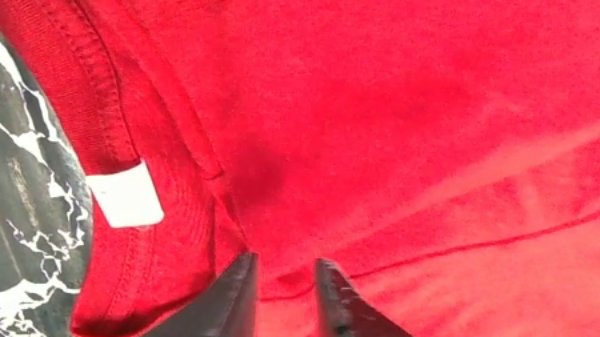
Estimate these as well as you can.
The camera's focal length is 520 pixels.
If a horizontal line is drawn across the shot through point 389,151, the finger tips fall below it.
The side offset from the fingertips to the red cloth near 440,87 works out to 5.1 cm right.
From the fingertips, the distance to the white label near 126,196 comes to 7.5 cm.
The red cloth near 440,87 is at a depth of 17.5 cm.
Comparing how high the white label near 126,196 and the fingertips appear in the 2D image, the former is higher.
